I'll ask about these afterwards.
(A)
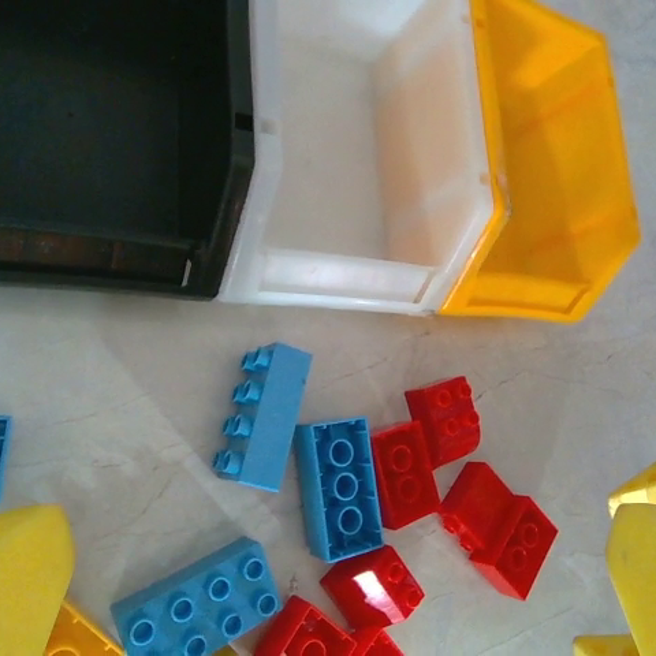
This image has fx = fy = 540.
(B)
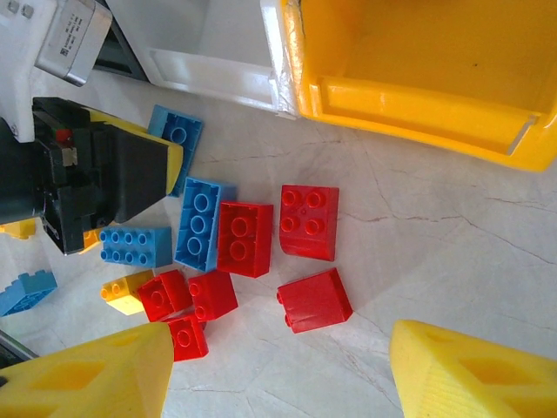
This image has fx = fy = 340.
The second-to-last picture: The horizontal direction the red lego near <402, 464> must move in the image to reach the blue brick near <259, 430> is left.
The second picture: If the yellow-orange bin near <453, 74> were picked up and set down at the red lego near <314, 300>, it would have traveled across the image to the left.
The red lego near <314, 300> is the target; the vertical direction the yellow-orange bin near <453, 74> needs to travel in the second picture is down.
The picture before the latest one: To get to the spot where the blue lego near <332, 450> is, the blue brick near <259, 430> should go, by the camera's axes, 3.2 cm to the right, 1.6 cm down and 3.4 cm forward.
